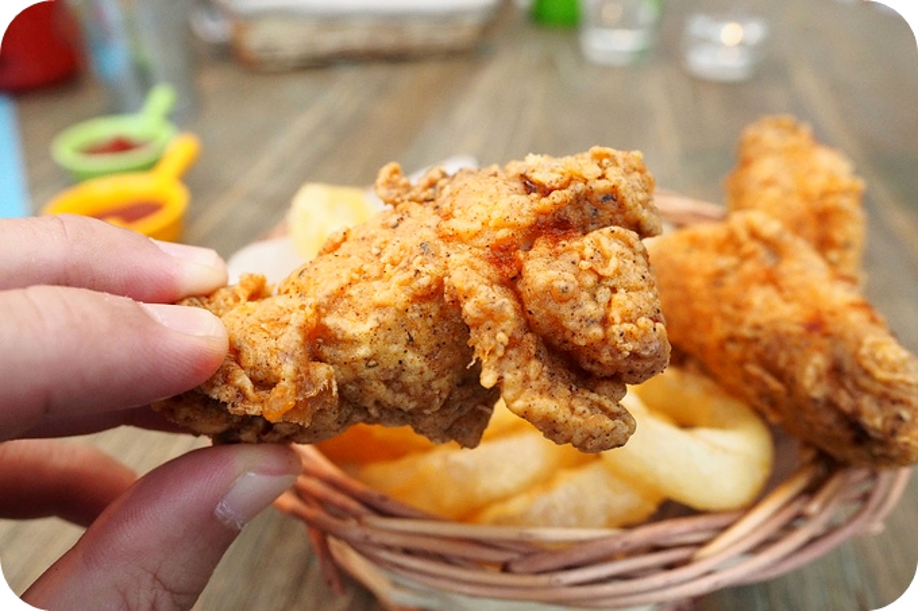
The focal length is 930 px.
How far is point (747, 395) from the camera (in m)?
0.23
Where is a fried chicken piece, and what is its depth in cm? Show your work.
Location: (452, 314)
Opposite edges: (157, 408), (659, 229)
Size in pixels = √((659 − 157)² + (408 − 229)²) = 533 px
Actual size ≈ 9.5 cm
Depth = focal length × actual size ÷ size in pixels = 930 × 9.5 ÷ 533 = 16.6 cm
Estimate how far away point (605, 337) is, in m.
0.16
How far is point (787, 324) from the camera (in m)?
0.22
